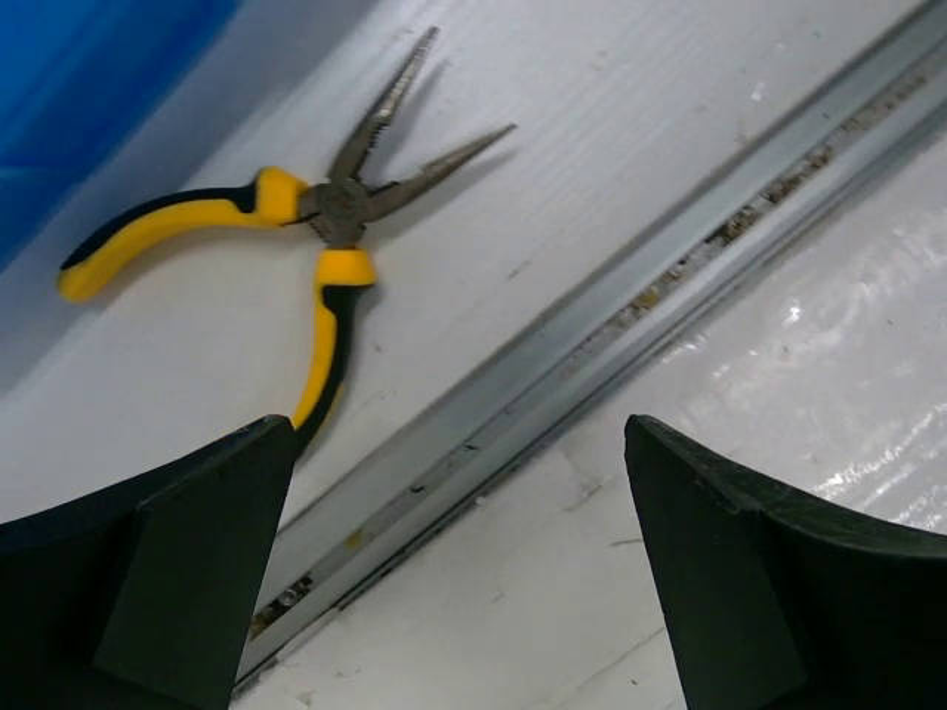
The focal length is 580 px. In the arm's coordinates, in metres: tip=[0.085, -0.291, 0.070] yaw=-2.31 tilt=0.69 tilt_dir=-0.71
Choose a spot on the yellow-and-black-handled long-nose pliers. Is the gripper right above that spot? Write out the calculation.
Yellow-and-black-handled long-nose pliers: pixel (341, 206)
Spot straight below the gripper: (466, 375)
Gap right in the image ≈ -0.038 m
Gap up in the image ≈ 0.058 m
Image right, in the arm's axes = (cos(yaw), sin(yaw)) = (cos(-2.31), sin(-2.31)) = (-0.674, -0.739)
Image up, in the arm's axes = (-sin(yaw), cos(yaw)) = (0.739, -0.674)
Move = gap right × image right + gap up × image up = -0.038 × (-0.674, -0.739) + 0.058 × (0.739, -0.674) = (0.068, -0.011) m
New position = tip + move = (0.085, -0.291) + (0.068, -0.011) = (0.153, -0.302) m
Distance to move = √(0.068² + (-0.011)²) = 0.069 m
Lined up (within 0.02 m)? 0.069 ≥ 0.02, so no
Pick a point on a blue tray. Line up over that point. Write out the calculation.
Blue tray: pixel (86, 65)
Spot straight below the gripper: (466, 375)
Gap right in the image ≈ -0.091 m
Gap up in the image ≈ 0.091 m
Image right, in the arm's axes = (cos(yaw), sin(yaw)) = (cos(-2.31), sin(-2.31)) = (-0.674, -0.739)
Image up, in the arm's axes = (-sin(yaw), cos(yaw)) = (0.739, -0.674)
Move = gap right × image right + gap up × image up = -0.091 × (-0.674, -0.739) + 0.091 × (0.739, -0.674) = (0.129, 0.006) m
New position = tip + move = (0.085, -0.291) + (0.129, 0.006) = (0.214, -0.285) m
Distance to move = √(0.129² + 0.006²) = 0.129 m
Lined up already (within 0.02 m)? 0.129 ≥ 0.02, so no
